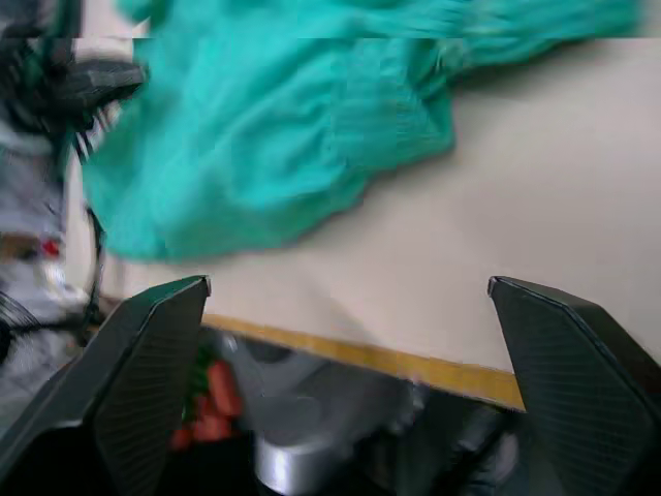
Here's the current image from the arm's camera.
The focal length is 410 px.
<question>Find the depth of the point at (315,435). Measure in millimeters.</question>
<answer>Depth: 337 millimeters.</answer>
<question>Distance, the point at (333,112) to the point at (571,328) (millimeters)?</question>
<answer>~103 millimeters</answer>
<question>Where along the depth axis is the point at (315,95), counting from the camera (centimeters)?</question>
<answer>That's 15.5 centimeters.</answer>
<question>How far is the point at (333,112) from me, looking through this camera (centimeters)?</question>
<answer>Somewhere near 14.2 centimeters.</answer>
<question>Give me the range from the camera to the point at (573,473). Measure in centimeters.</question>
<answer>Approximately 7.3 centimeters.</answer>
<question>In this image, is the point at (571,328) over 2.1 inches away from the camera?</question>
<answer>yes</answer>
